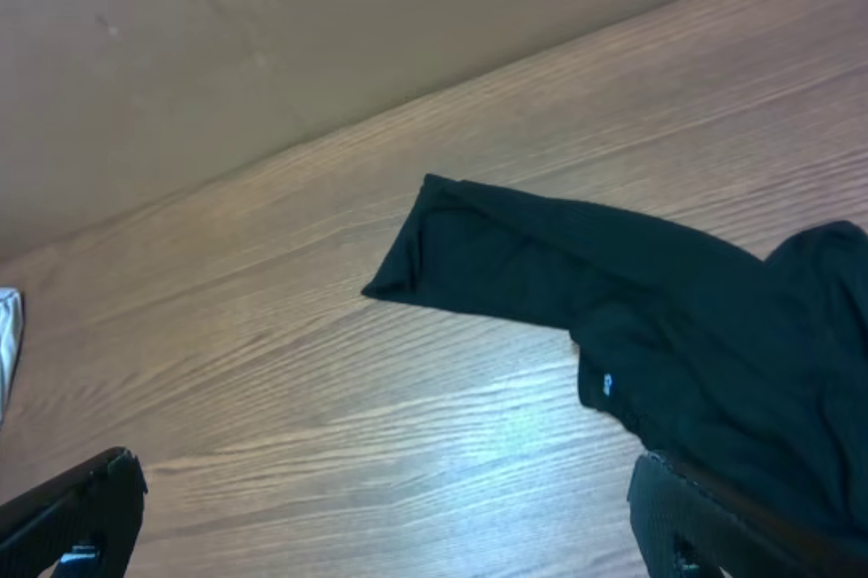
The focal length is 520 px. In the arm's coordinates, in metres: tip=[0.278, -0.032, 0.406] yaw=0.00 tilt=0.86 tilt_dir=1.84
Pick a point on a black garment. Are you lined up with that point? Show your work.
Black garment: pixel (650, 323)
Spot straight below the gripper: (525, 494)
Error right in the image ≈ 0.120 m
Error up in the image ≈ 0.138 m
Image right, in the arm's axes = (cos(yaw), sin(yaw)) = (cos(0.00), sin(0.00)) = (1.000, 0.000)
Image up, in the arm's axes = (-sin(yaw), cos(yaw)) = (0.000, 1.000)
Move = error right · image right + error up · image up = 0.120 · (1.000, 0.000) + 0.138 · (0.000, 1.000) = (0.120, 0.138) m
Target = tip + move = (0.278, -0.032) + (0.120, 0.138) = (0.398, 0.106) m
Length of the move = √(0.120² + 0.138²) = 0.183 m
Lined up (within 0.02 m)? 0.183 ≥ 0.02, so no
